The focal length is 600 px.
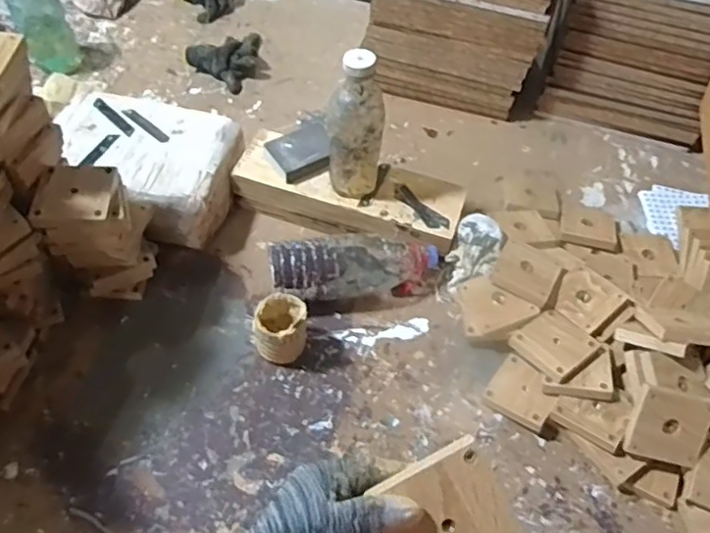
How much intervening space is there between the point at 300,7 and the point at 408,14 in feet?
1.123

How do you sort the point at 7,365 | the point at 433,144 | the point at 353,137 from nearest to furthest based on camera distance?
the point at 7,365, the point at 353,137, the point at 433,144

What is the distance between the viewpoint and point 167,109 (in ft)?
2.961

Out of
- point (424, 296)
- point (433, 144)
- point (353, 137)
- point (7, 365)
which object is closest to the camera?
point (7, 365)

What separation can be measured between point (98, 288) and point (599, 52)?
2.829ft

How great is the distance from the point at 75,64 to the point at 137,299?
533mm

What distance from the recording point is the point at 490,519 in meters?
0.386

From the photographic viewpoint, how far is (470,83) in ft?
3.450

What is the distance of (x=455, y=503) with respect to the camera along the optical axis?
38.4cm

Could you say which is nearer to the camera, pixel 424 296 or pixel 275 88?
pixel 424 296

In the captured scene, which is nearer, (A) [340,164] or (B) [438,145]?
(A) [340,164]

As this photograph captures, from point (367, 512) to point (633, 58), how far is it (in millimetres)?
917

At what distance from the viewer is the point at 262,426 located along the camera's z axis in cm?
72.2

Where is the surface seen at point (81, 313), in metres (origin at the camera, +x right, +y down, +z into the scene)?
(-0.365, 0.062, 0.798)

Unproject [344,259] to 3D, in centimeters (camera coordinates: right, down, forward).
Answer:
(-1.4, -1.0, 78.9)

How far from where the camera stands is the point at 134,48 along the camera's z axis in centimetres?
112.5

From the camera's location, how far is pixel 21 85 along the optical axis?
2.001 feet

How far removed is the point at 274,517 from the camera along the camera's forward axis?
1.211 ft

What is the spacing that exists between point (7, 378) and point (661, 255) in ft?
2.985

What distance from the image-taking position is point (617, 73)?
1010 millimetres

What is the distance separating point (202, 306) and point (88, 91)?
1.320 ft

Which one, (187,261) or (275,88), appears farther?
(275,88)

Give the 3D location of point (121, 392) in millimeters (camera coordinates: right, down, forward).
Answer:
(-286, 154, 729)
